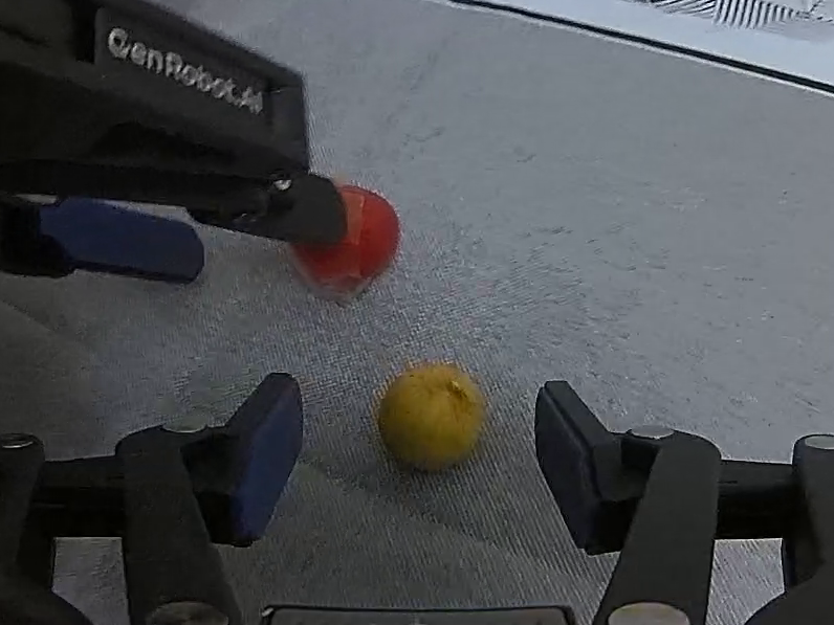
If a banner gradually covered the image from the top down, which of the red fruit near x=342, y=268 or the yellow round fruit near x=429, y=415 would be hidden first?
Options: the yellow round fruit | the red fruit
the red fruit
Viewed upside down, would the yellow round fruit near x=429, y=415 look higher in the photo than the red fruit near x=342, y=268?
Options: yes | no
yes
